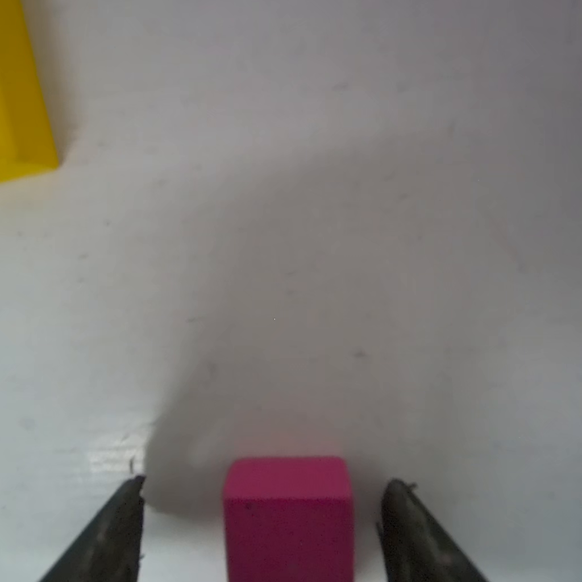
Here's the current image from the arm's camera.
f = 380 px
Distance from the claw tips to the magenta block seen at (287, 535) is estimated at 1.3 centimetres.
